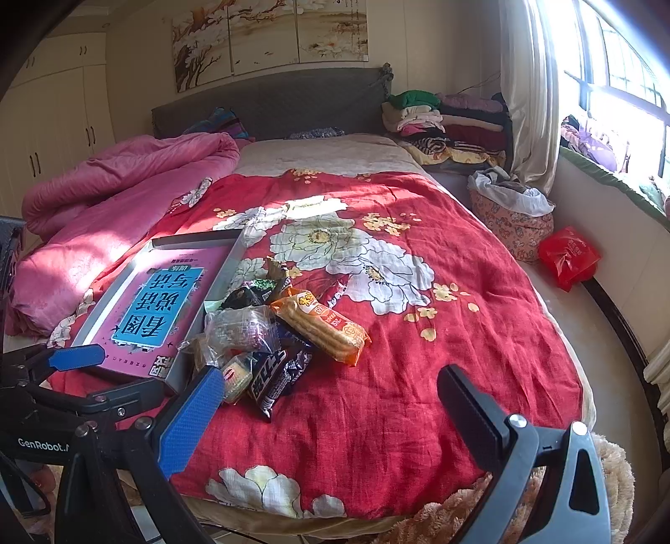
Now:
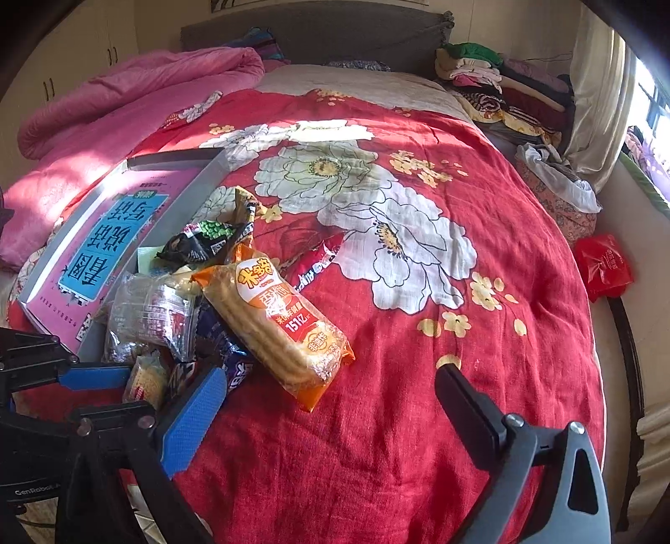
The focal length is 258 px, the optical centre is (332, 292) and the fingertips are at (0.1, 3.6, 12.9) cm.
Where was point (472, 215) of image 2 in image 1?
[427, 248]
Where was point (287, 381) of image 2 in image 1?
[337, 354]
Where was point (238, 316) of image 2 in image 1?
[303, 323]
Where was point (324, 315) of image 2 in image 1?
[348, 319]
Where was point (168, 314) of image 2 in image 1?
[258, 327]
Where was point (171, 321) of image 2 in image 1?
[261, 331]
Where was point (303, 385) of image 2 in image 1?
[347, 355]
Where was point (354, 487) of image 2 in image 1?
[392, 409]
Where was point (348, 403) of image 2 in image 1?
[374, 362]
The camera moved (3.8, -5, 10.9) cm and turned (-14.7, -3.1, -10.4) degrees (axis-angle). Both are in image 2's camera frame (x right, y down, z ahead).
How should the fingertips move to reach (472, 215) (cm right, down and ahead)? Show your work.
In image 1: (427, 248)
Lens distortion: too large to triangulate
Depth ≈ 23.3 cm
Right of the camera ≈ 14.8 cm
Down from the camera ≈ -8.1 cm
From the fingertips = (right, down, depth) - fingertips = (14.8, -8.1, 23.3) - (0.1, 3.6, 12.9) = (14.7, -11.7, 10.4) cm
Is that point where the fingertips would close? no
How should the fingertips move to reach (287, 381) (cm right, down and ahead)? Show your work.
In image 1: (337, 354)
Lens distortion: small
Corrected for the turn = (337, 354) rotated by (14.7, 3.1, 10.4) degrees = (346, 288)
Disparity in y = 288 - 381 = -93 px
Pixels from centre = 288 - 292 = -4 px
Depth = (focal length * move down - pixels from centre * move ahead) / disparity = (258 * (-5) - (-4) * 10.9) / (-93) = (-1290 - (-43.6)) / (-93) = -1246.4 / (-93) = 13.4 cm
Right of the camera ≈ -2.5 cm
Down from the camera ≈ 4.8 cm
From the fingertips = (right, down, depth) - fingertips = (-2.5, 4.8, 13.4) - (0.1, 3.6, 12.9) = (-2.6, 1.2, 0.5) cm
Is that point where the fingertips would close? maybe
